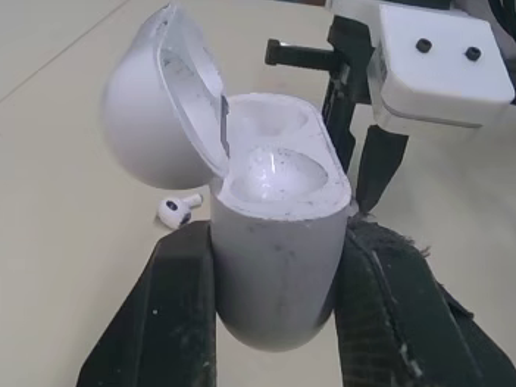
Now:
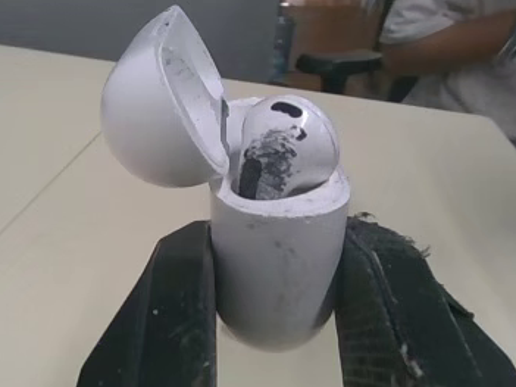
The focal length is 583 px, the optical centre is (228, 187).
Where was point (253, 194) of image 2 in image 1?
moved
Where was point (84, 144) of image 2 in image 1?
[55, 54]
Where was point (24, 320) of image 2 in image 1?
out of view
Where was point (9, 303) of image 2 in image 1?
out of view
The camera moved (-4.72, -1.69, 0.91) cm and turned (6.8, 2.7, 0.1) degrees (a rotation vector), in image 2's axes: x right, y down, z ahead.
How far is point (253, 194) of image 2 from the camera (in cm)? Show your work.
Match in image 1: it moved, so can't triangulate
Depth ≈ 7.8 cm
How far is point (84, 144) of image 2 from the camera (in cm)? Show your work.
Match in image 1: (55, 54)
Lens distortion: small
Corrected for the turn = (55, 54) rotated by (-6.8, -2.7, -0.1) degrees = (28, 124)
Parallax in x = 28 − 84 = -56 px
Pixels from centre = 28 − 228 = -200 px
Depth = (focal length × move right − pixels from centre × move ahead) / parallax = (583 × (-4.72) − (-200) × 0.91) / (-56) = (-2751.76 − (-182)) / (-56) = -2569.76 / (-56) = 45.9 cm
